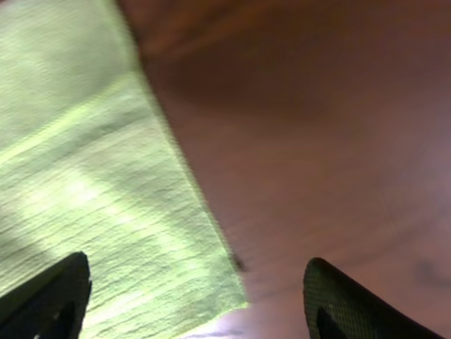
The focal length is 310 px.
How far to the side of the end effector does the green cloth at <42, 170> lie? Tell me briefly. Something like 3.7 inches left.
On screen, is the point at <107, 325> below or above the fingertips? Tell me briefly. The point at <107, 325> appears below the fingertips in the photo.
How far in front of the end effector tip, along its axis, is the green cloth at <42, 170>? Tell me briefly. Still 3.8 inches.
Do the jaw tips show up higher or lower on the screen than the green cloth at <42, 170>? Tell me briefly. In the frame, the jaw tips appear lower than the green cloth at <42, 170>.
